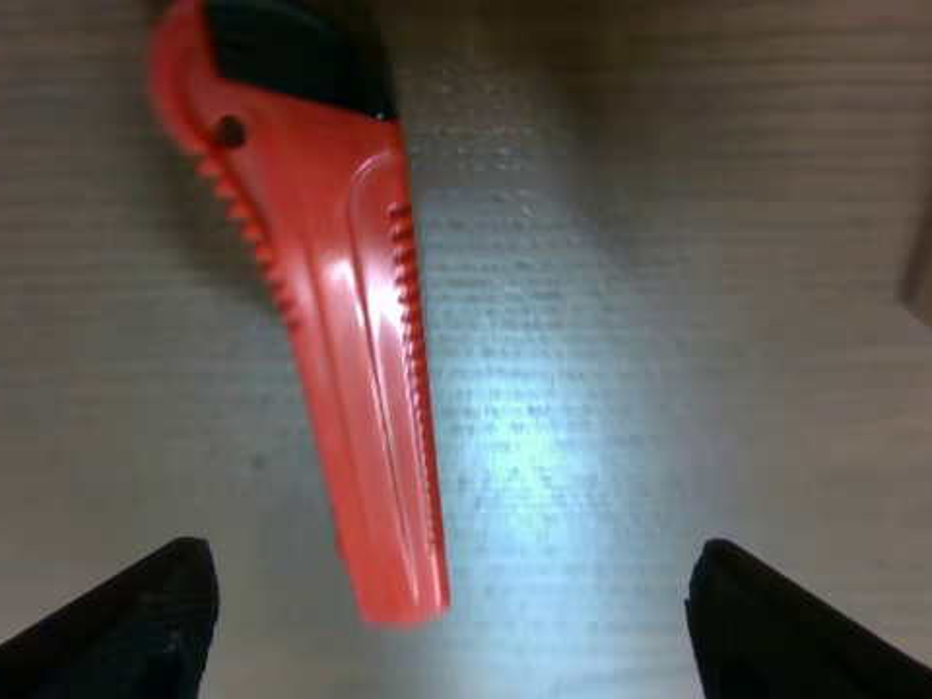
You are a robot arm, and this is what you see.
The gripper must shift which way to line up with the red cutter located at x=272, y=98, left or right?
left
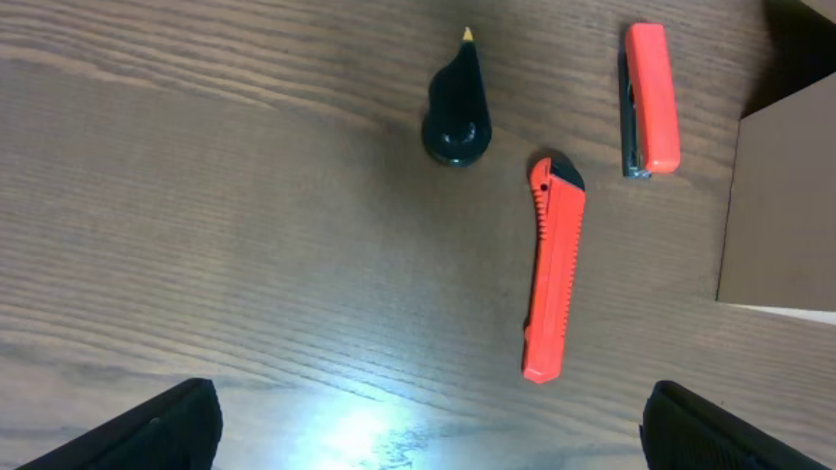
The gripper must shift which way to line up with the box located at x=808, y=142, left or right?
right
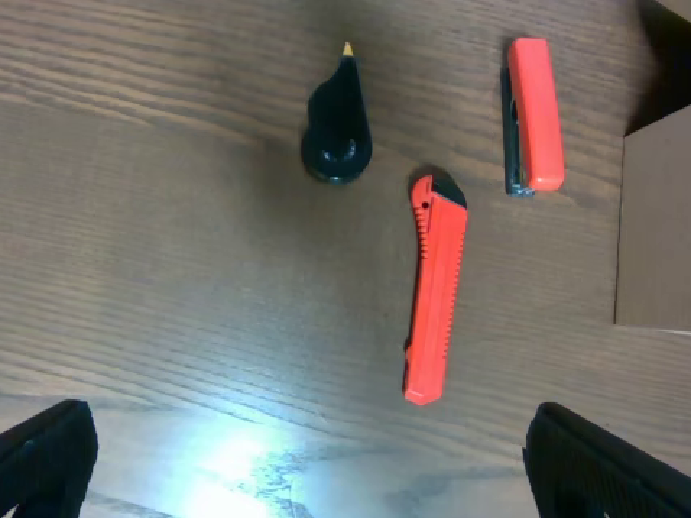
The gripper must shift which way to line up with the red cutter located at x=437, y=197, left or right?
right
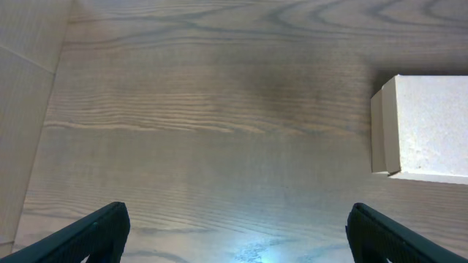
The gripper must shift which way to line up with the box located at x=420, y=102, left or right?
right
